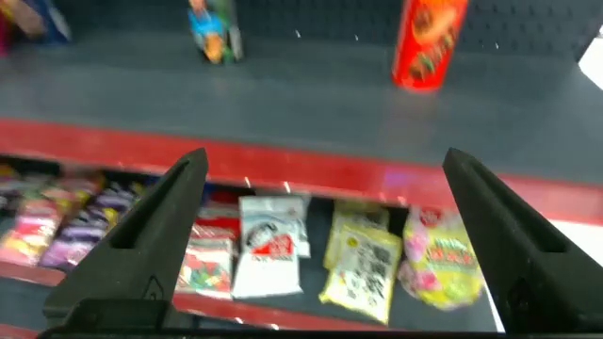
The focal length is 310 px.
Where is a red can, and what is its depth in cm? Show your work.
Position in the image: (431, 17)
Opposite edges: (399, 33), (453, 48)
Apparent size = √((453 − 399)² + (48 − 33)²) = 56 px
Real size ≈ 6.4 cm
Distance from the camera = focal length × real size ÷ apparent size = 310 × 6.4 ÷ 56 = 35.4 cm
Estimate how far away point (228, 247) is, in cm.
65.8
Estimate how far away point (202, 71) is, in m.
0.446
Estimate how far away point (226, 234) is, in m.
0.672
